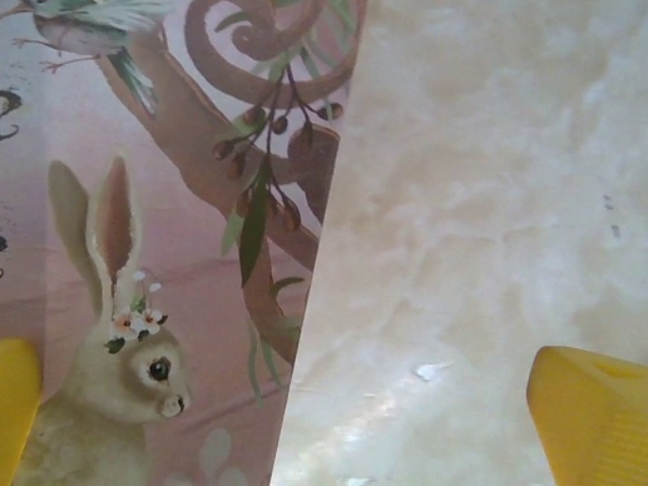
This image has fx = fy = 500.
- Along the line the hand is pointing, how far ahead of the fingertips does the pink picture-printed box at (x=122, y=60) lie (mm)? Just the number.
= 32
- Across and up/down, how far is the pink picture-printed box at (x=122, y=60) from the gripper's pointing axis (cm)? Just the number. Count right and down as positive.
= -3.3, -5.2
